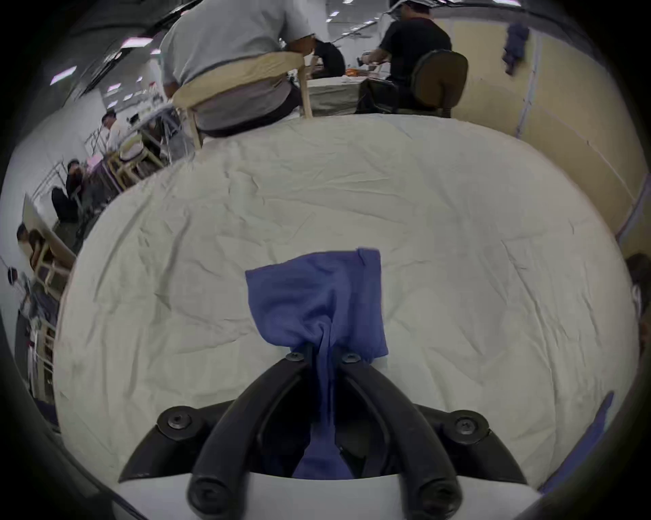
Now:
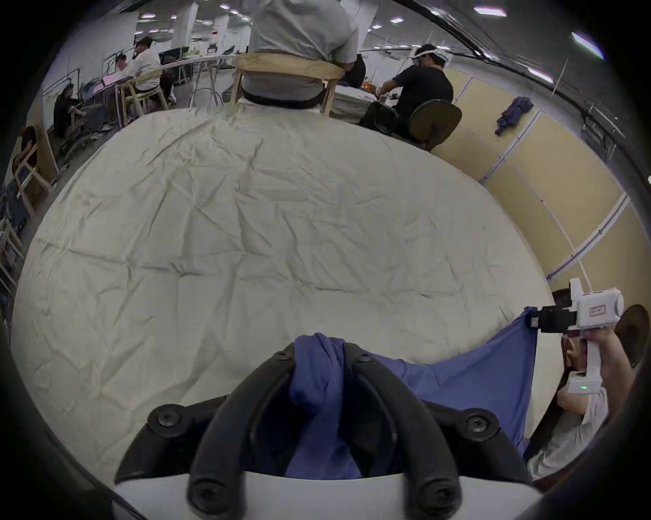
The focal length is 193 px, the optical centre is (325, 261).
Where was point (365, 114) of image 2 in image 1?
[359, 99]
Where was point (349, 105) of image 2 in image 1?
[337, 96]
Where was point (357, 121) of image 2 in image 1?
[353, 110]
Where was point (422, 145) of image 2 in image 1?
[438, 111]
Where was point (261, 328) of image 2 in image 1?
out of view
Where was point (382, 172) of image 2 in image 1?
[401, 187]
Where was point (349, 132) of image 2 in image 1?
[332, 130]
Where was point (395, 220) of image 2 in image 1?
[448, 335]
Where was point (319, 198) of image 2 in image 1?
[257, 343]
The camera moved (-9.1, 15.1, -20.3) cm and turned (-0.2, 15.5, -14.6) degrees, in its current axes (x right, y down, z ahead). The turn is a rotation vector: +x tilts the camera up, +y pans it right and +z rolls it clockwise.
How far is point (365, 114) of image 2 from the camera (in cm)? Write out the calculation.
In image 1: (359, 99)
Lens distortion: too large to triangulate
Estimated depth ≈ 135.6 cm
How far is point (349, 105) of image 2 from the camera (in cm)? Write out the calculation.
In image 1: (337, 96)
Lens distortion: too large to triangulate
Estimated depth ≈ 131.3 cm
